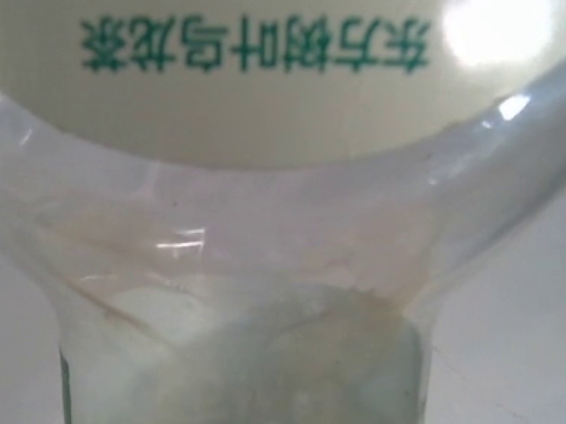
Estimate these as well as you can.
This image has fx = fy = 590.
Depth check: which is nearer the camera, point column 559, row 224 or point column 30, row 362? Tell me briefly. Point column 30, row 362, by the look of it.
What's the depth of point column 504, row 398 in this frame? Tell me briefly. 35.2 centimeters, roughly.
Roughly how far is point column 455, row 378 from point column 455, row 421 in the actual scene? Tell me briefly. Close to 2.6 centimeters.
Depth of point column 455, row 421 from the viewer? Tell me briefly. Maybe 33.5 centimeters.
